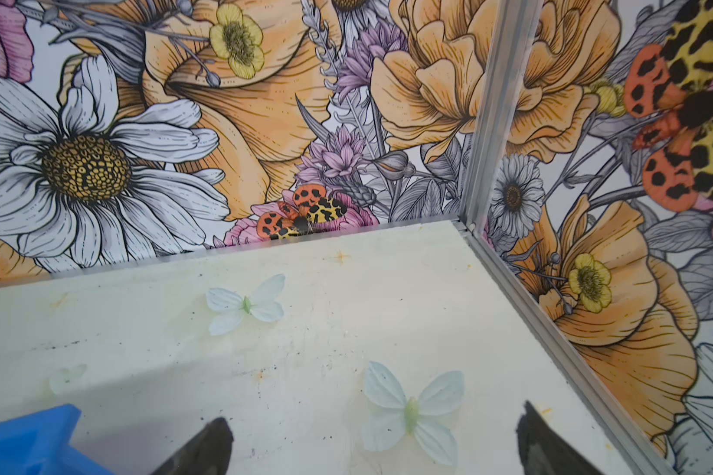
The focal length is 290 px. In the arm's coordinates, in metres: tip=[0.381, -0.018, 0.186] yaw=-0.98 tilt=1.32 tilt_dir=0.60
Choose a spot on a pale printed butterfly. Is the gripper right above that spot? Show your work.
Pale printed butterfly: pixel (410, 413)
Where the gripper would land: below the image
Gap right in the image ≈ 0.032 m
Gap up in the image ≈ 0.086 m
Image right, in the arm's axes = (cos(yaw), sin(yaw)) = (cos(-0.98), sin(-0.98)) = (0.557, -0.830)
Image up, in the arm's axes = (-sin(yaw), cos(yaw)) = (0.830, 0.557)
Move = gap right · image right + gap up · image up = 0.032 · (0.557, -0.830) + 0.086 · (0.830, 0.557) = (0.089, 0.021) m
New position = tip + move = (0.381, -0.018) + (0.089, 0.021) = (0.470, 0.003) m
Length of the move = √(0.089² + 0.021²) = 0.091 m
Lined up (within 0.02 m)? 0.091 ≥ 0.02, so no
